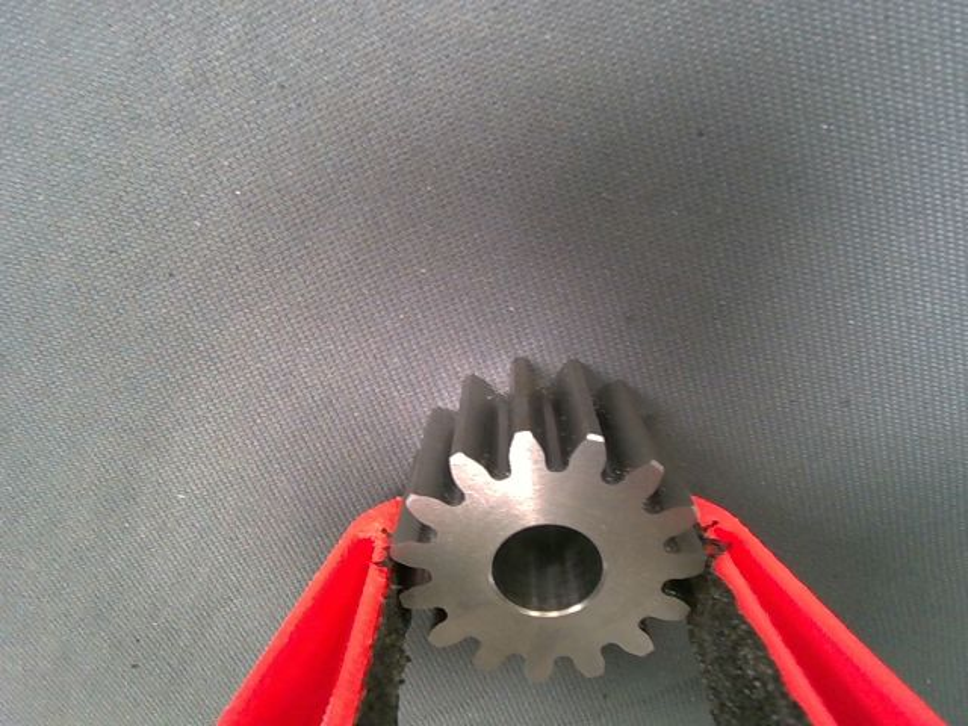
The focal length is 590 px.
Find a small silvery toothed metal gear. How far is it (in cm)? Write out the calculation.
Location: (566, 570)
Edges: (411, 485), (704, 559)
Size in pixels = √((704 − 411)² + (559 − 485)²) = 302 px
Physical size ≈ 4.0 cm
Distance from the camera = focal length × physical size / size in pixels = 590 × 4.0 / 302 = 7.8 cm
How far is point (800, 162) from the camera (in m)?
0.08
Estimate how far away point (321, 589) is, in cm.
7.3
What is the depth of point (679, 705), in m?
0.12
